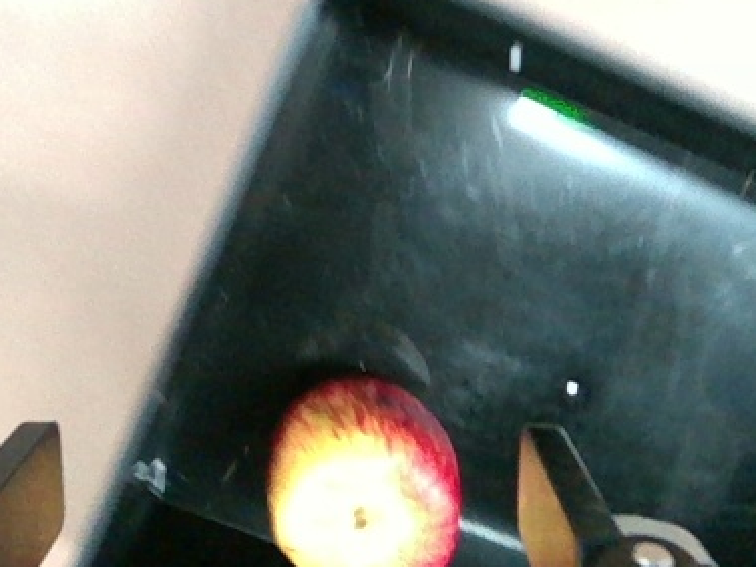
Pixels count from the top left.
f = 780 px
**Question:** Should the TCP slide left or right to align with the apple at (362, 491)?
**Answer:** Right.

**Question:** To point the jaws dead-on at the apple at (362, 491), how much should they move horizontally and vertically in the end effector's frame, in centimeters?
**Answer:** 1.8 cm to the right / 5.3 cm down.

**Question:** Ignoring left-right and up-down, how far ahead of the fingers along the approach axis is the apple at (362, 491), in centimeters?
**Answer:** 9.2 cm.

